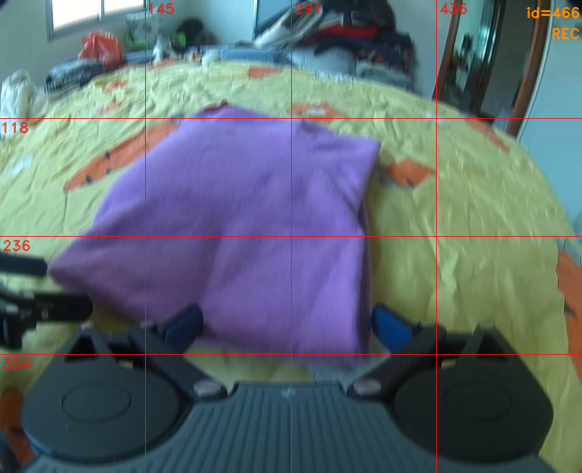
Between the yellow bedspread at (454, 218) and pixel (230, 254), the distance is 22.1 centimetres.
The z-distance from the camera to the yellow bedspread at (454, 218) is 24.3 centimetres.
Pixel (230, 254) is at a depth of 17.8 centimetres.
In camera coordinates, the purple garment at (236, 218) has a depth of 19.7 centimetres.
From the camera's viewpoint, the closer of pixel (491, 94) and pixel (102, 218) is pixel (102, 218).
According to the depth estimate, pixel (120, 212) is 19.0 centimetres from the camera.
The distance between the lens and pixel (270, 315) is 15.1 centimetres.
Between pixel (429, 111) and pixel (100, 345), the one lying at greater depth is pixel (429, 111).
